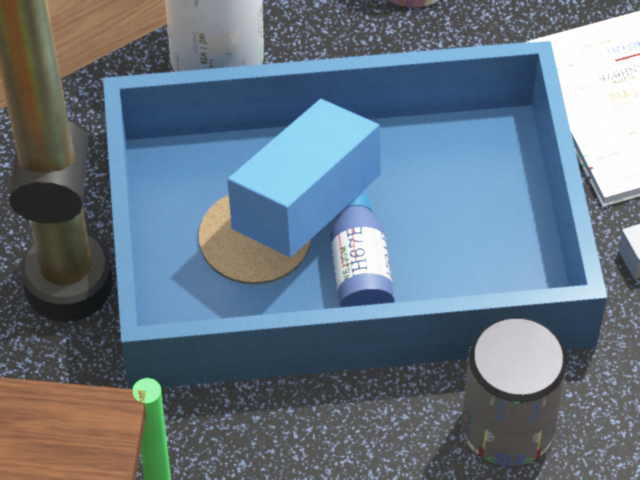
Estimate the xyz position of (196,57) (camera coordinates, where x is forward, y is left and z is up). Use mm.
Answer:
(1871, 106, 156)

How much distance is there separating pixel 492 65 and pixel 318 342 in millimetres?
303

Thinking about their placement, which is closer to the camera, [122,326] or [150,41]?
[122,326]

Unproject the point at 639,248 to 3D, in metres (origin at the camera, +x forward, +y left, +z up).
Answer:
(1.785, -0.261, -0.007)

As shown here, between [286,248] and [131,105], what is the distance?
20.4cm

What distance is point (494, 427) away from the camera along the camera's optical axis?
5.441 feet

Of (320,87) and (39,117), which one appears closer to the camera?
(39,117)

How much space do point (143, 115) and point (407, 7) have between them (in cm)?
27.3

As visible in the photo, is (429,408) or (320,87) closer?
(429,408)

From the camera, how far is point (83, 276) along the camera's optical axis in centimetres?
176.2

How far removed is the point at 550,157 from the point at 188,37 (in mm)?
323

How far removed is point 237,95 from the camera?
184.6 centimetres

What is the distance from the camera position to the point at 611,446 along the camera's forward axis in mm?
1718

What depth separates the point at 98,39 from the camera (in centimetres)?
310.9

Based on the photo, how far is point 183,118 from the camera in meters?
1.86

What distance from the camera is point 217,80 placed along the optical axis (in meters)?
1.83

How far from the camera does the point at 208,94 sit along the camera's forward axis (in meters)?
1.84
